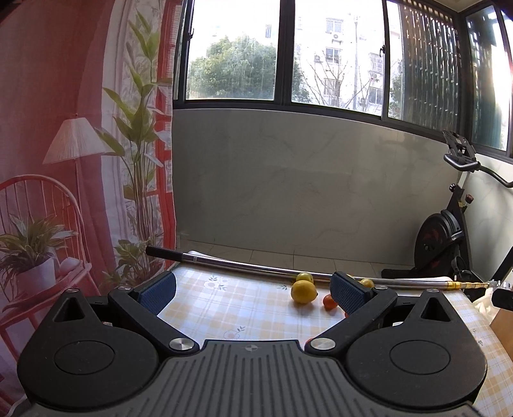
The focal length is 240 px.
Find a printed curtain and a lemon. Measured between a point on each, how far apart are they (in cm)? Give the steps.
Printed curtain: at (64, 160), depth ≈ 51.5 cm
Lemon: at (303, 291), depth ≈ 52.8 cm
Gap across the image ≈ 73.0 cm
Depth gap = 52.8 - 51.5 = 1.3 cm
Total distance = sqrt(gap across the image^2 + depth gap^2) = sqrt(73.0^2 + 1.3^2) = 73.0 cm
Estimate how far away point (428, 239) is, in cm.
125.4
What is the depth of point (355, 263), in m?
1.626
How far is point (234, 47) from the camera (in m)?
1.419
